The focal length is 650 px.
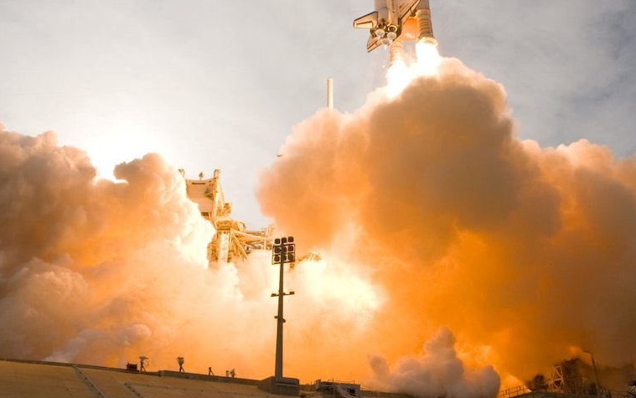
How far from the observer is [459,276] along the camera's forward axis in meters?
48.0

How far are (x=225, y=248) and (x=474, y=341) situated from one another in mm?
29253

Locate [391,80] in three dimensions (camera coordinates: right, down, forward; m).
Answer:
(6.02, -9.58, 52.69)

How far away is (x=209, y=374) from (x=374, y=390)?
12.8 m

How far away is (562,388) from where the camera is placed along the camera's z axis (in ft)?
174

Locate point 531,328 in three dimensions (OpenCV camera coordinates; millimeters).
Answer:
(16133, 9708, 48750)

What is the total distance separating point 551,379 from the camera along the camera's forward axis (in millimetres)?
53908

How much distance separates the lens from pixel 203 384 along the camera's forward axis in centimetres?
3859

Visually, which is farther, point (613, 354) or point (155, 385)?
point (613, 354)

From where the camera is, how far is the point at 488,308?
1865 inches

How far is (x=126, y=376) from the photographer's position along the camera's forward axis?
3621 cm

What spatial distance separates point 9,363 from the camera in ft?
113

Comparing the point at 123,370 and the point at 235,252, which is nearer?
the point at 123,370

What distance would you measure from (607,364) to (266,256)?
35.3m

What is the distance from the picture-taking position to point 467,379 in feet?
162

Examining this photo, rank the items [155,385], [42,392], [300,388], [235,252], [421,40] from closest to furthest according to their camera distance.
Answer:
[42,392] < [155,385] < [300,388] < [421,40] < [235,252]

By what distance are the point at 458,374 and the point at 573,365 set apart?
41.8 ft

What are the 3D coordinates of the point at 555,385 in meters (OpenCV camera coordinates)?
(19.68, 15.34, 53.37)

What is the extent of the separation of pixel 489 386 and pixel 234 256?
33.2 m

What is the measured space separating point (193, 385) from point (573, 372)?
33.5 m

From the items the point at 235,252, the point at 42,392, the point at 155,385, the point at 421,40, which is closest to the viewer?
the point at 42,392

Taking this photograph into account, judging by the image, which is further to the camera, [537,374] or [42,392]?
[537,374]

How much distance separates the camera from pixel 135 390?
103ft
